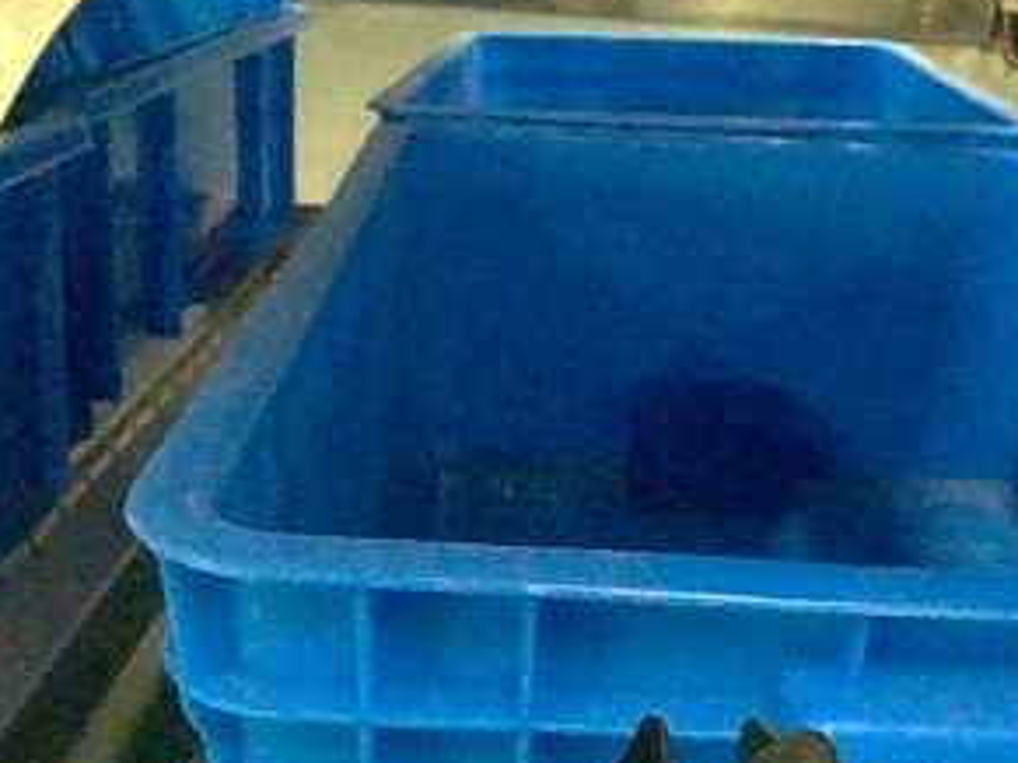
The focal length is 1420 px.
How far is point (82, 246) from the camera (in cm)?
61.6
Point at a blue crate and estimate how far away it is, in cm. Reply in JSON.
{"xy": [638, 82], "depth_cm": 102.8}
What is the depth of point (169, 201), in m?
0.741
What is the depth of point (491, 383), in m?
0.640
